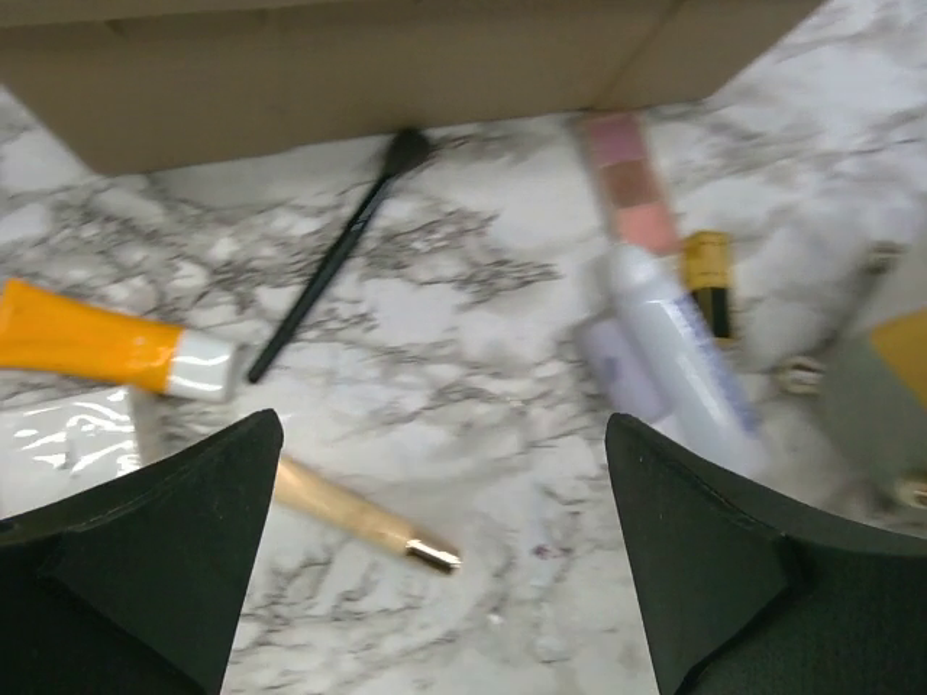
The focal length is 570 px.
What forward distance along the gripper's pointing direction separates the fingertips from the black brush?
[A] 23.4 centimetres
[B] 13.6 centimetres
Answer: [A] 23.4 centimetres
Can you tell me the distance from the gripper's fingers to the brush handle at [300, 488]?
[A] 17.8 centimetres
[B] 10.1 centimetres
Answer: [A] 17.8 centimetres
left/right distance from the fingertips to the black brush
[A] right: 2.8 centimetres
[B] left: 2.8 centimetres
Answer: [B] left: 2.8 centimetres
